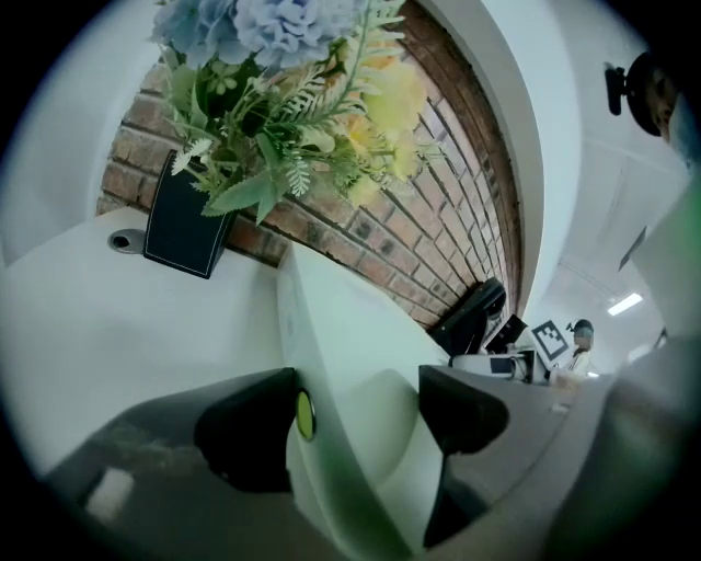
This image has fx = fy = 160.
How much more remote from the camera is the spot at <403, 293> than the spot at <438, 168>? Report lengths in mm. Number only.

167

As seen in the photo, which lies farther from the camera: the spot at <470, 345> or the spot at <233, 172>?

spot at <470, 345>

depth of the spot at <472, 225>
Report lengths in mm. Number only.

461

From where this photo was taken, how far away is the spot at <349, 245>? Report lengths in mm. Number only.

332

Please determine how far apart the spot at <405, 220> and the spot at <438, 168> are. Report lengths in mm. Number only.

153

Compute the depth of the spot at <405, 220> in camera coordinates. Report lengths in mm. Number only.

354

